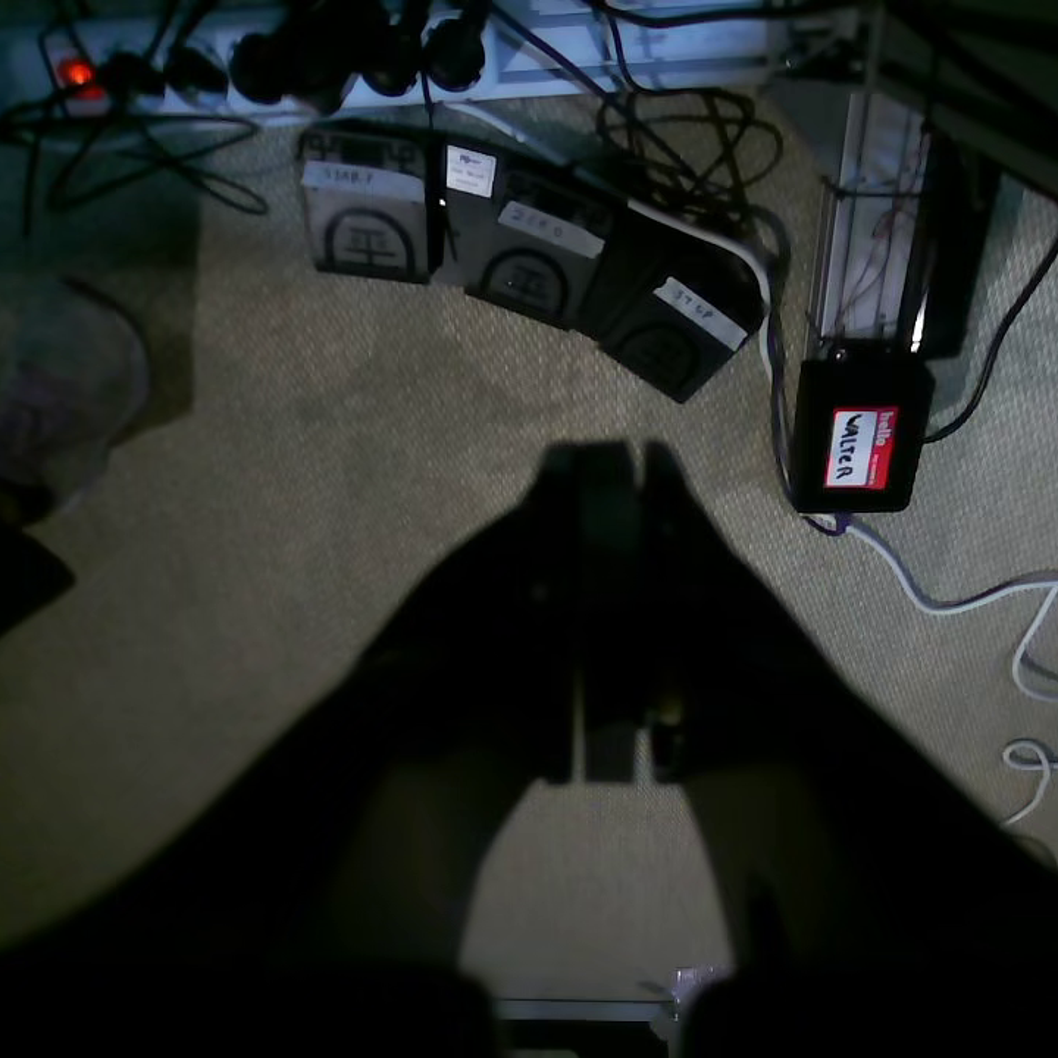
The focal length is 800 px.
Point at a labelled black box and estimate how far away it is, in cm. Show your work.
Pixel: (858, 443)
Edge pixels: (795, 422), (924, 436)
Size in pixels = √((924 − 795)² + (436 − 422)²) = 130 px
True size ≈ 10.3 cm
Depth = focal length × true size / size in pixels = 800 × 10.3 / 130 = 63.4 cm
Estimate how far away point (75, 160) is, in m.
0.599
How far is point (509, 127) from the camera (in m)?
0.574
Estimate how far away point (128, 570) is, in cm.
84.9
